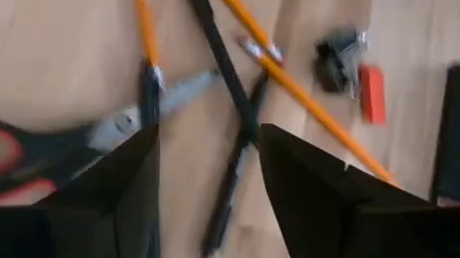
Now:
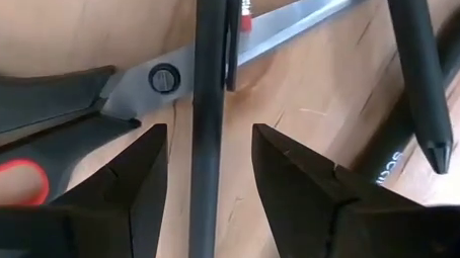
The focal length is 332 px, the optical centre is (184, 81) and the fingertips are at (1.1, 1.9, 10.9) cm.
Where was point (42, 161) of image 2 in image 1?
[49, 183]
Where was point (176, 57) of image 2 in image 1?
[129, 110]
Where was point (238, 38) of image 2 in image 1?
[159, 99]
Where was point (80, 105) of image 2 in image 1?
[75, 146]
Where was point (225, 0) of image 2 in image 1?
[151, 82]
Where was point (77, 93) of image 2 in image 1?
[74, 137]
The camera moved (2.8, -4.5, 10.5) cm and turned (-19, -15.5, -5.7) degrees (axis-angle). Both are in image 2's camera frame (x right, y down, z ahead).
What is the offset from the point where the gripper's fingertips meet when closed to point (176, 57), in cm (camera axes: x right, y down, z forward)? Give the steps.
Same point in image 1: (129, 110)
Lens distortion: small
Corrected for the turn = (129, 110) rotated by (19, 15.5, 5.7) degrees = (223, -3)
Parallax in y = -3 − 57 = -60 px
Pixels from centre = -3 − 81 = -84 px
Depth = (focal length × move down − pixels from centre × move ahead) / parallax = (332 × (-4.5) − (-84) × 10.5) / (-60) = (-1494 − (-882)) / (-60) = -612 / (-60) = 10.2 cm
Right of the camera = (x − centre x) × depth / focal length = (176 − 184) × 10.2 / 332 = -0.2 cm
Down from the camera = (y − centre y) × depth / focal length = (57 − 81) × 10.2 / 332 = -0.7 cm
From the fingertips = (right, down, depth) − fingertips = (-0.2, -0.7, 10.2) − (1.1, 1.9, 10.9) = (-1.3, -2.6, -0.7) cm
Between the fingers? no
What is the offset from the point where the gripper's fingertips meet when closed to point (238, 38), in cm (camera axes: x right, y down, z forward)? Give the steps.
Same point in image 1: (159, 99)
Lens distortion: small
Corrected for the turn = (159, 99) rotated by (19, 15.5, 5.7) degrees = (255, -13)
Parallax in y = -13 − 38 = -51 px
Pixels from centre = -13 − 81 = -94 px
Depth = (focal length × move down − pixels from centre × move ahead) / parallax = (332 × (-4.5) − (-94) × 10.5) / (-51) = (-1494 − (-987)) / (-51) = -507 / (-51) = 9.9 cm
Right of the camera = (x − centre x) × depth / focal length = (238 − 184) × 9.9 / 332 = 1.6 cm
Down from the camera = (y − centre y) × depth / focal length = (38 − 81) × 9.9 / 332 = -1.3 cm
From the fingertips = (right, down, depth) − fingertips = (1.6, -1.3, 9.9) − (1.1, 1.9, 10.9) = (0.5, -3.2, -1.0) cm
Between the fingers? no
